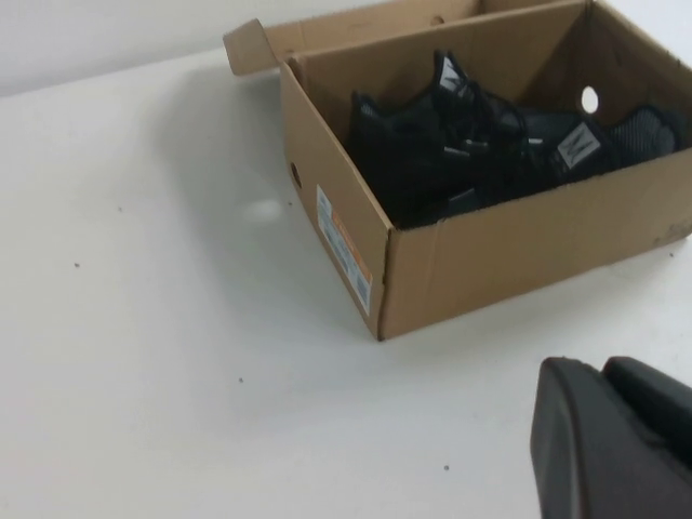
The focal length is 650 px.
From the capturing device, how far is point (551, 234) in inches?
19.55

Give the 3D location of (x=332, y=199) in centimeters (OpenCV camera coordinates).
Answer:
(-0.8, -5.9, 51.6)

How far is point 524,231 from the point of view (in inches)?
18.81

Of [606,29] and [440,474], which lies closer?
[440,474]

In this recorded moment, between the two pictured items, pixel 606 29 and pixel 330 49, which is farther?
pixel 606 29

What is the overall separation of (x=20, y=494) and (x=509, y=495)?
0.324 m

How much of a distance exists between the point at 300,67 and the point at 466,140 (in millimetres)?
156

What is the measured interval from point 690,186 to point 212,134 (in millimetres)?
447

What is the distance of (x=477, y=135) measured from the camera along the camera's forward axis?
0.577 m

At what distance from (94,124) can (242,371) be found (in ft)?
1.141

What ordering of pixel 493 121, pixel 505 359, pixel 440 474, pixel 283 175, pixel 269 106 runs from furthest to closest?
pixel 269 106 → pixel 283 175 → pixel 493 121 → pixel 505 359 → pixel 440 474

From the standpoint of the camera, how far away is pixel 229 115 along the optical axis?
0.706m

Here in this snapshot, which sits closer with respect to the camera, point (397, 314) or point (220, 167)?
point (397, 314)

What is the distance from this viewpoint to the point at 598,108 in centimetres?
66.3

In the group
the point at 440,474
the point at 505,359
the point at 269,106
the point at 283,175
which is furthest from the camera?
the point at 269,106

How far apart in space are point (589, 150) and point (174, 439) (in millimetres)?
388

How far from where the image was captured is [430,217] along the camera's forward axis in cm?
57.8

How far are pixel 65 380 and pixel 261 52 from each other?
0.319m

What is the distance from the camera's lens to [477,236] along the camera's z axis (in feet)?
1.498

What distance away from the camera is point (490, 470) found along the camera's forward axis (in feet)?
1.487

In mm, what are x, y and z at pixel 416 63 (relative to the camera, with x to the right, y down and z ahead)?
(67, -191, 596)

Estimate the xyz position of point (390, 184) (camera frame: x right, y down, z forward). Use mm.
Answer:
(42, -78, 570)

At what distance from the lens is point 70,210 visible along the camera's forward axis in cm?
60.5
